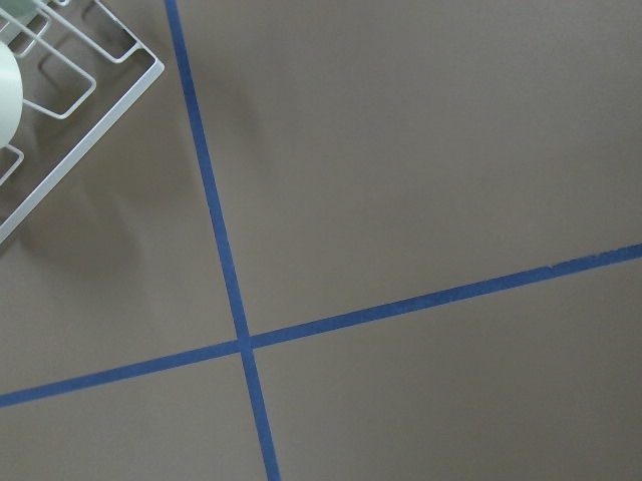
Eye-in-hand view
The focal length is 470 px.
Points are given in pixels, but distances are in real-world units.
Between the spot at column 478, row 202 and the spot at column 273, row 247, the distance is sixteen centimetres.
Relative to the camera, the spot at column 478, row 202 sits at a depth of thirty-five centimetres.
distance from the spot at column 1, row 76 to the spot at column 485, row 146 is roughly thirty-three centimetres
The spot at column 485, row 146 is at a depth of thirty-five centimetres.
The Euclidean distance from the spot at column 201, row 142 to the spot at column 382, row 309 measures twenty centimetres.
